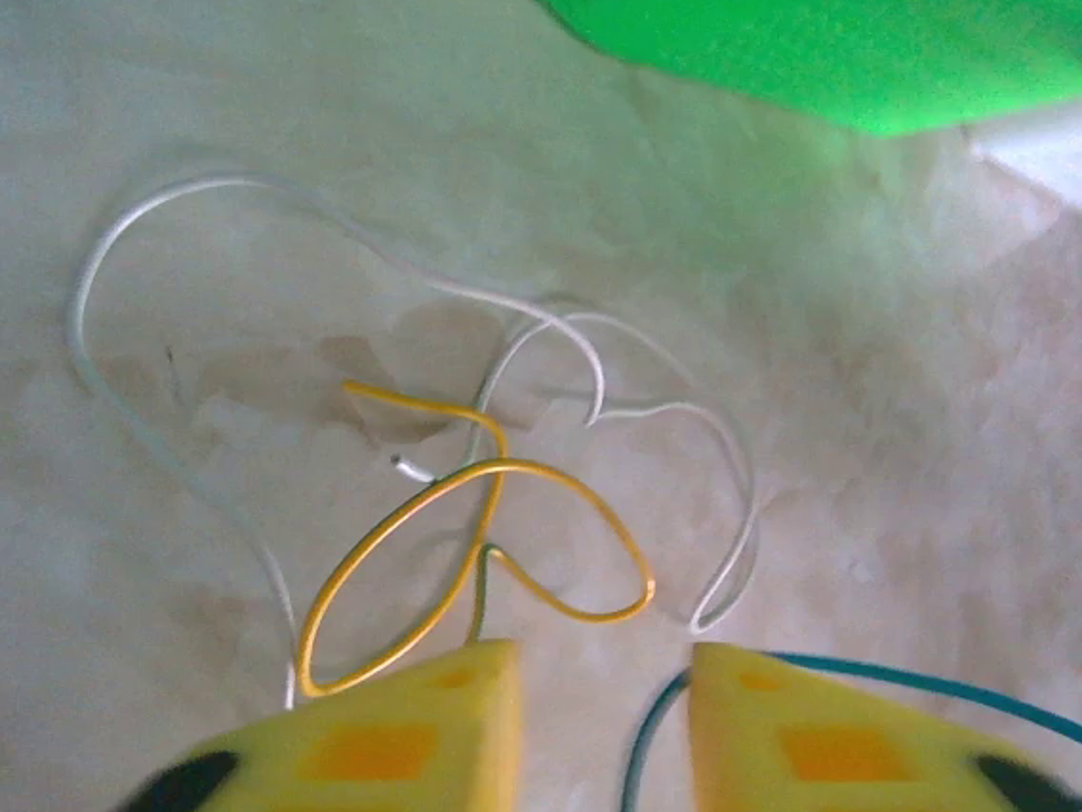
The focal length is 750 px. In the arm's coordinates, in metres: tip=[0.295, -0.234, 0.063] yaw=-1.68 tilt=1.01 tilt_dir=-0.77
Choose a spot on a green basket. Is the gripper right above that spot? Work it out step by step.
Green basket: at (886, 37)
Where the gripper would land: (398, 659)
Offset right in the image: about 0.077 m
Offset up in the image: about 0.137 m
Image right, in the arm's axes = (cos(yaw), sin(yaw)) = (cos(-1.68), sin(-1.68)) = (-0.109, -0.994)
Image up, in the arm's axes = (-sin(yaw), cos(yaw)) = (0.994, -0.109)
Move = offset right * image right + offset up * image up = 0.077 * (-0.109, -0.994) + 0.137 * (0.994, -0.109) = (0.128, -0.091) m
Goal = tip + move = (0.295, -0.234) + (0.128, -0.091) = (0.423, -0.325) m
Length of the move = sqrt(0.128^2 + (-0.091)^2) = 0.157 m
Lined up (within 0.02 m)? 0.157 >= 0.02, so no
